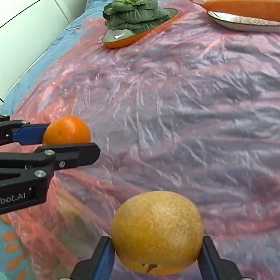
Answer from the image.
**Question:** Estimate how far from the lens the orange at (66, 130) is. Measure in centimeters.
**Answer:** 16.5

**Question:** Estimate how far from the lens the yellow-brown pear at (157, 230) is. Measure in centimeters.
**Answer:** 9.1

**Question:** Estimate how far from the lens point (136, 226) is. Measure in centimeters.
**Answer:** 9.5

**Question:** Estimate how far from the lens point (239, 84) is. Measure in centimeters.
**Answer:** 21.7

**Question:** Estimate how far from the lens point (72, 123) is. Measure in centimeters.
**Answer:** 16.9

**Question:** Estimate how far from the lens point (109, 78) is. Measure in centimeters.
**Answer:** 33.9

